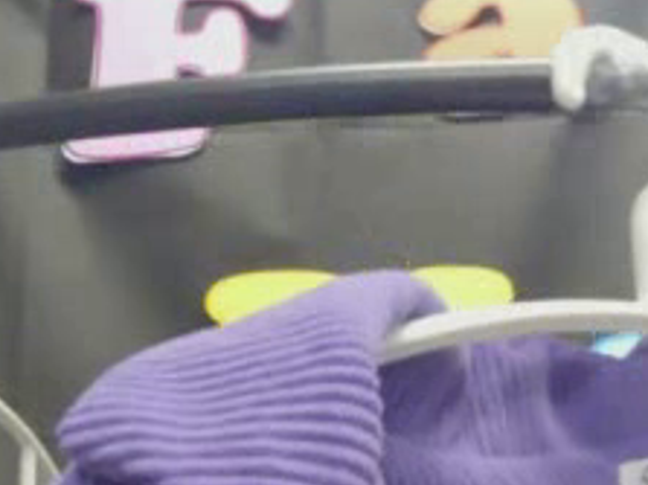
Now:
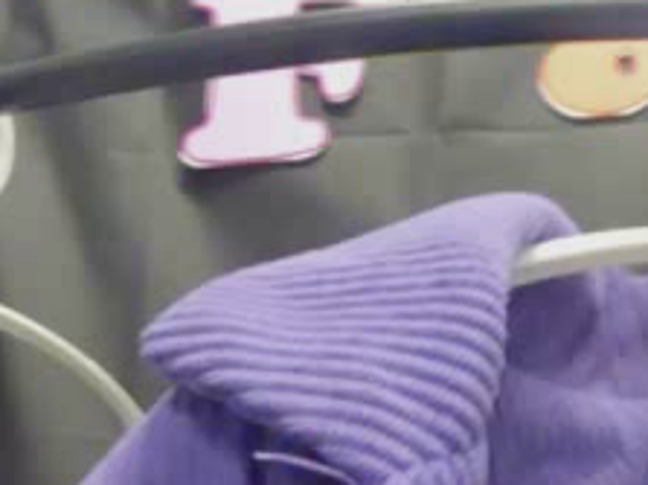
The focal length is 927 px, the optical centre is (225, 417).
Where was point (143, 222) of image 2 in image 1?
[26, 221]
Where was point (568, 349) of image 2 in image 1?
[436, 413]
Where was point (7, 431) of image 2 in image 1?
out of view
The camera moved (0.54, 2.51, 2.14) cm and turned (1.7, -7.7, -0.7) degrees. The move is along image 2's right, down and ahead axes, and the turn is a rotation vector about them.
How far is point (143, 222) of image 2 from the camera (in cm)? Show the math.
Same point in image 1: (26, 221)
Lens distortion: too large to triangulate
Depth by eye ≈ 106.2 cm
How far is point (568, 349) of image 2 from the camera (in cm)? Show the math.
Same point in image 1: (436, 413)
Lens distortion: too large to triangulate
Depth by eye ≈ 18.9 cm
